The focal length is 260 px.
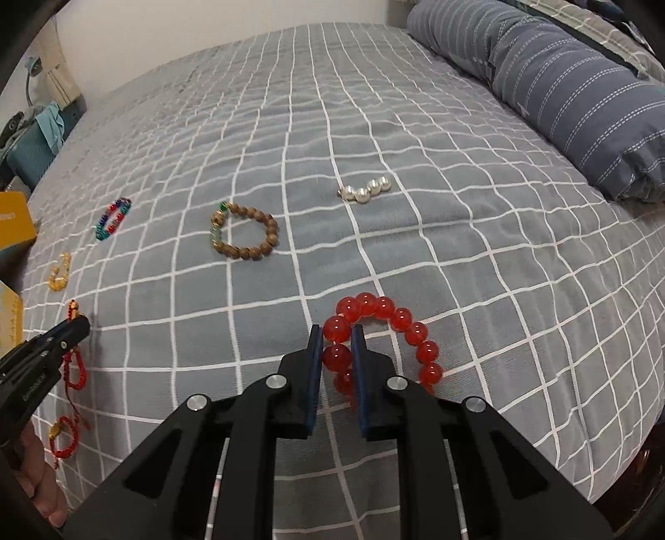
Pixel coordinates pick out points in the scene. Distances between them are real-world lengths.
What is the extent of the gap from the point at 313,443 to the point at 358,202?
0.173 meters

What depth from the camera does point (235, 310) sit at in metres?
0.157

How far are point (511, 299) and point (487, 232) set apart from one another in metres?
0.060

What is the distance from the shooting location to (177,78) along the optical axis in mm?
525

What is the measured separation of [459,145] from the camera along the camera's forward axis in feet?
0.827

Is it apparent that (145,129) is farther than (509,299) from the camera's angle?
Yes

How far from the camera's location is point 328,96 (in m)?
0.352

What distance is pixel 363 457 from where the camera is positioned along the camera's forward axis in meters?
0.114

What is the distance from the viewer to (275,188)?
0.700 feet

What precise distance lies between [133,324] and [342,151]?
0.820ft

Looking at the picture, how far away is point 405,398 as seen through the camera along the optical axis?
66 millimetres

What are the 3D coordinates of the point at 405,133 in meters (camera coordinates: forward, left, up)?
(0.268, -0.078, 0.163)

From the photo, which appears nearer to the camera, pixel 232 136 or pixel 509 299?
pixel 509 299

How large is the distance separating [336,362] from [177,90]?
814 mm

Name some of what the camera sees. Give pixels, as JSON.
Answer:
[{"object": "brown wooden bead bracelet", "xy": [245, 236]}, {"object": "red bead bracelet", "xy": [393, 320]}, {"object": "short pearl string", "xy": [366, 189]}]

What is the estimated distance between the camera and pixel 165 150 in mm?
293

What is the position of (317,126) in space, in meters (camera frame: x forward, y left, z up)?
(0.283, 0.028, 0.181)

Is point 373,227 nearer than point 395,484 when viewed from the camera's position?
No
